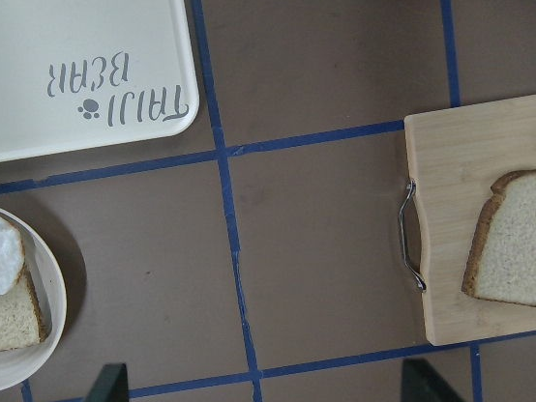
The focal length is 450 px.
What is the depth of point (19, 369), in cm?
45.2
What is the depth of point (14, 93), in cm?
43.2
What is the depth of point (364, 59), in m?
0.433
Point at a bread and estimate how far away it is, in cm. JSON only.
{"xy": [500, 271], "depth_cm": 44.1}
